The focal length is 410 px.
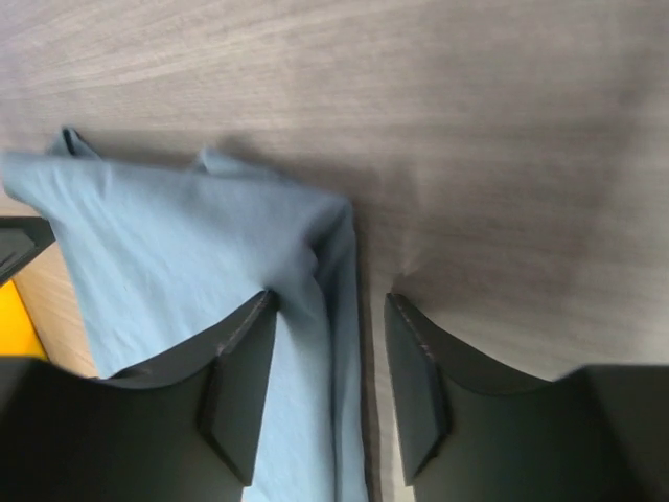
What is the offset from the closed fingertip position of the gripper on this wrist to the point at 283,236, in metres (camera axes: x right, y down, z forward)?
(-0.015, -0.023, -0.012)

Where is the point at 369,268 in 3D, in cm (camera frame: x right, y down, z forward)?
(1.2, 0.7, 15.1)

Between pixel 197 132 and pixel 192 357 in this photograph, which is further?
pixel 197 132

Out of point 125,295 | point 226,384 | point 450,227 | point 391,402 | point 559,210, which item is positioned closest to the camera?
point 226,384

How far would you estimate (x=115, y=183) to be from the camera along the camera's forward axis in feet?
0.618

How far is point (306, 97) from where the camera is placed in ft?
0.456

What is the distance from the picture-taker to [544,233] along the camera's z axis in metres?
0.110

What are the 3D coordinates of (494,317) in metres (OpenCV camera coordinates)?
(0.050, 0.021, 0.128)

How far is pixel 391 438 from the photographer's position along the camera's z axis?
7.08 inches

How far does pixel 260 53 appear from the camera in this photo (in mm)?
143

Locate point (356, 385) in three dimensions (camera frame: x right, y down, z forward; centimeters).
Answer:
(0.8, 5.4, 16.4)

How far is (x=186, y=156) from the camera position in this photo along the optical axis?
0.626 feet

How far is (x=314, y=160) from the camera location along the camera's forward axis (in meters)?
0.147

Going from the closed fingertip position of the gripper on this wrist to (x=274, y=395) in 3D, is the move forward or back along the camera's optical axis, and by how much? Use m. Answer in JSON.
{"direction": "forward", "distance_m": 0.034}

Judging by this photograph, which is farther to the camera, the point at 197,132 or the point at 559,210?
the point at 197,132

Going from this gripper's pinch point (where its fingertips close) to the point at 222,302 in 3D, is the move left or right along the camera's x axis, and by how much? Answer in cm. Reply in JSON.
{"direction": "left", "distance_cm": 4.7}

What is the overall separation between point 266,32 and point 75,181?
0.432ft

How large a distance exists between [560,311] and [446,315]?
3.5 cm

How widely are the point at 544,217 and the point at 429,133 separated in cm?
3.9

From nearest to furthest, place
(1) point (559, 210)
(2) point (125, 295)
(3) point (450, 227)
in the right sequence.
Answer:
(1) point (559, 210) < (3) point (450, 227) < (2) point (125, 295)

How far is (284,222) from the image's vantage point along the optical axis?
0.139 m

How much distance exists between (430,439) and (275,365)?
10.5 cm

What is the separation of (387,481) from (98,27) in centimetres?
25.7

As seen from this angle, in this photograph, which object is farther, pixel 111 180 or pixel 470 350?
pixel 111 180

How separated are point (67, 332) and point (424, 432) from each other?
45.2 cm

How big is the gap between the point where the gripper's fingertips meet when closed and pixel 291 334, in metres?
0.020

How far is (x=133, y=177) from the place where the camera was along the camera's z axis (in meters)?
0.184
